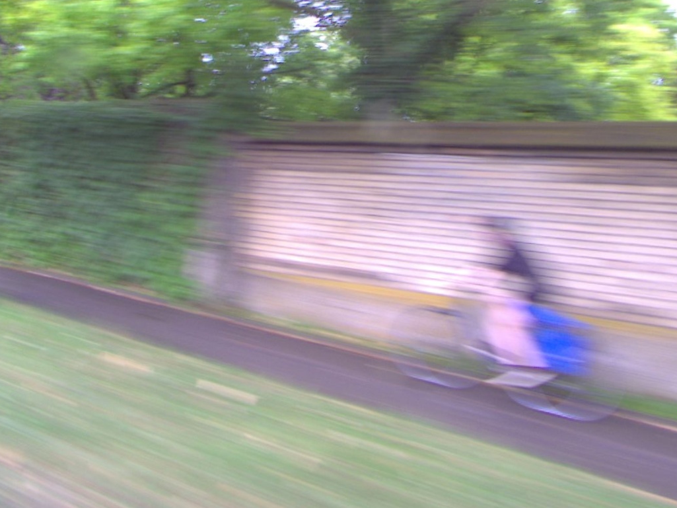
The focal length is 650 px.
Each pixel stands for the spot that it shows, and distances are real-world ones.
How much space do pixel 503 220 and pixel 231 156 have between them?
371 cm

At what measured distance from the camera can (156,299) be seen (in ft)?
27.7

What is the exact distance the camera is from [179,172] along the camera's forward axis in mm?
8688

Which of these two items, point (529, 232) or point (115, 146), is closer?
point (529, 232)

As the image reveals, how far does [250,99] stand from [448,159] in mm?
2618

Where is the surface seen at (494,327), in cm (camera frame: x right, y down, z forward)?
(137, 62, 608)

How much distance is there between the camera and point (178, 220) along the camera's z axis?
857cm

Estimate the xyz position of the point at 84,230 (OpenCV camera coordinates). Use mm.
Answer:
(-3799, -332, 9374)

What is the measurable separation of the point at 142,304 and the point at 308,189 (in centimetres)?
259

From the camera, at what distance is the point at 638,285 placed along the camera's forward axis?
6.53 m

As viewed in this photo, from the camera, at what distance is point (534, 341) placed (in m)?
5.92

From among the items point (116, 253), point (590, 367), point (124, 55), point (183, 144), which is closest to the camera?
point (590, 367)

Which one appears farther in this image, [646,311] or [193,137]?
[193,137]

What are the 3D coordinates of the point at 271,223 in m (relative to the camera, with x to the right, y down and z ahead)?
(-0.86, -0.37, 8.20)

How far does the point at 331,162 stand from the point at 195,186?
6.64 ft

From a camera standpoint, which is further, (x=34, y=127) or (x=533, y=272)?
(x=34, y=127)

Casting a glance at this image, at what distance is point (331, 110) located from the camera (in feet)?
83.8

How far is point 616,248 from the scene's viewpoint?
21.6 ft

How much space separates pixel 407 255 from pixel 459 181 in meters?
0.96

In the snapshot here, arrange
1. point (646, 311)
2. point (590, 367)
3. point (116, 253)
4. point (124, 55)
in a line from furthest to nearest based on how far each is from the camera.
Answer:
1. point (124, 55)
2. point (116, 253)
3. point (646, 311)
4. point (590, 367)

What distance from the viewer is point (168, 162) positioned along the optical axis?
8834mm

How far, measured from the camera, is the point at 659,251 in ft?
21.1

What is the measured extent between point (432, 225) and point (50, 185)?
611 cm
